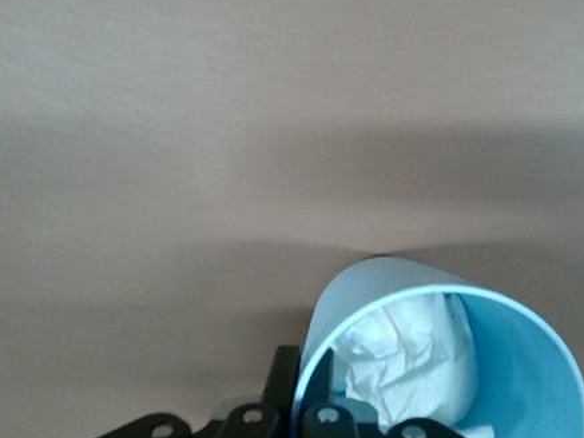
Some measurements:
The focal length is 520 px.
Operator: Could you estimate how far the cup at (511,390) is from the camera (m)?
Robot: 0.161 m
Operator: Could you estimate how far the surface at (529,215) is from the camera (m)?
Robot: 0.198 m
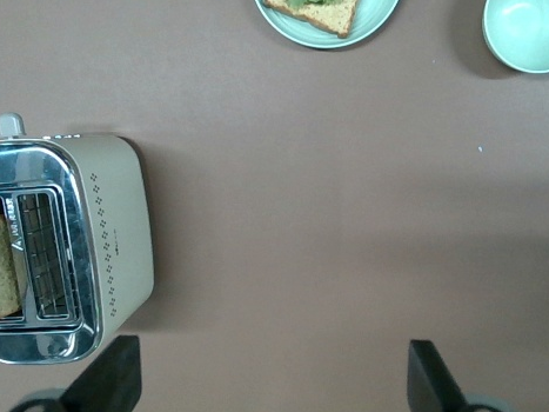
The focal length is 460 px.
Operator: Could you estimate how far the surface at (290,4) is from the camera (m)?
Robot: 0.564 m
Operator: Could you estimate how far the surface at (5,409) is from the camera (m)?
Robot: 0.755 m
